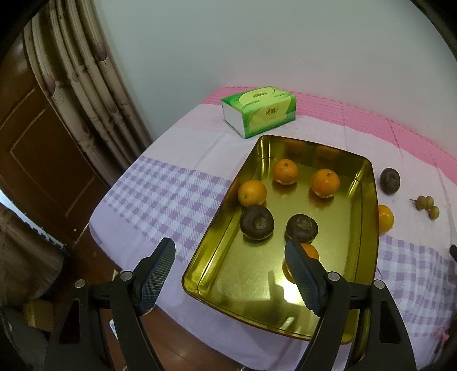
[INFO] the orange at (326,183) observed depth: 203 mm
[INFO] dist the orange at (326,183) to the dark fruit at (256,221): 105 mm
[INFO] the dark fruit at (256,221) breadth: 40 mm
